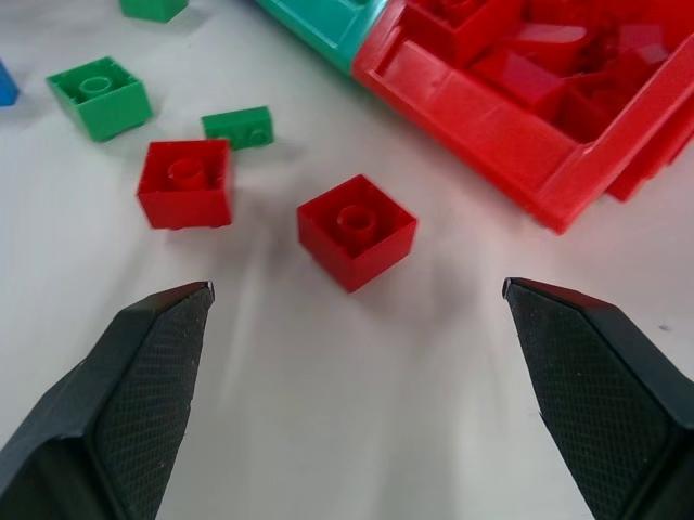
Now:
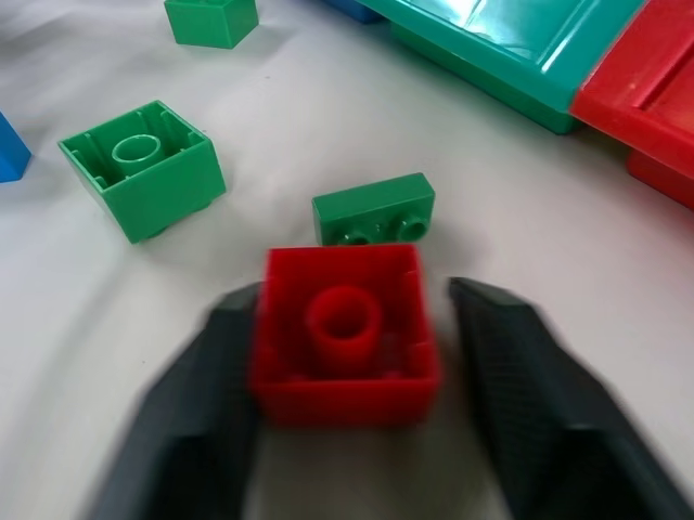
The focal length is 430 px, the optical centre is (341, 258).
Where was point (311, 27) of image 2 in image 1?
[226, 9]
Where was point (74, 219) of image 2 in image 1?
[56, 129]
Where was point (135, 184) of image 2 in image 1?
[95, 103]
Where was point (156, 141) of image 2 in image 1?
[108, 81]
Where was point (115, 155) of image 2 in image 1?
[82, 87]
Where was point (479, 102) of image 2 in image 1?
[326, 68]
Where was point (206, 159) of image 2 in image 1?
[138, 93]
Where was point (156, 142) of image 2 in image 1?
[108, 81]
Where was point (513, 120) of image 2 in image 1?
[343, 80]
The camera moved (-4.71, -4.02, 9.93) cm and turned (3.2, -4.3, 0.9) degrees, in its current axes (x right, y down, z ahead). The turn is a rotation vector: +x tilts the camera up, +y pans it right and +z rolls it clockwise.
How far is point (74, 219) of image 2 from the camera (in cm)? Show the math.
In image 1: (56, 129)
Lens distortion: small
Corrected for the turn = (56, 129) rotated by (-3.2, 4.3, -0.9) degrees = (102, 164)
Disparity in y = 164 − 219 = -55 px
Pixels from centre = 164 − 258 = -94 px
Depth = (focal length × move down − pixels from centre × move ahead) ÷ disparity = (430 × (-4.02) − (-94) × 9.93) ÷ (-55) = (-1728.6 − (-933.42)) ÷ (-55) = -795.18 ÷ (-55) = 14.5 cm
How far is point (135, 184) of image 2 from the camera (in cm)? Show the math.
In image 1: (95, 103)
Lens distortion: small
Corrected for the turn = (95, 103) rotated by (-3.2, 4.3, -0.9) degrees = (138, 138)
Disparity in y = 138 − 184 = -46 px
Pixels from centre = 138 − 258 = -120 px
Depth = (focal length × move down − pixels from centre × move ahead) ÷ disparity = (430 × (-4.02) − (-120) × 9.93) ÷ (-46) = (-1728.6 − (-1191.6)) ÷ (-46) = -537 ÷ (-46) = 11.7 cm
